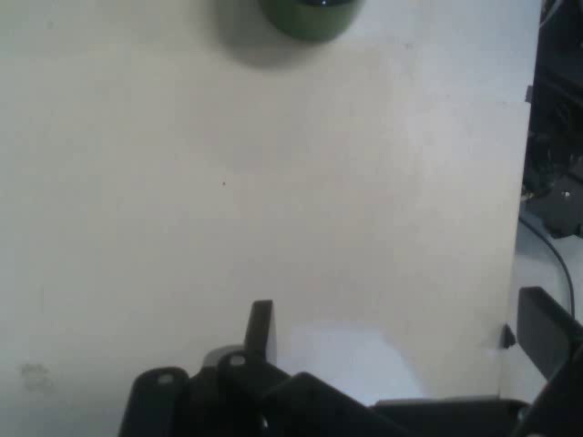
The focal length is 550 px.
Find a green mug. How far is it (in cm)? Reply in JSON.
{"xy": [310, 14], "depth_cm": 36.5}
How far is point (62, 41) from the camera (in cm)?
38.6
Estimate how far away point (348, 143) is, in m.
0.401
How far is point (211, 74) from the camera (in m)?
0.394
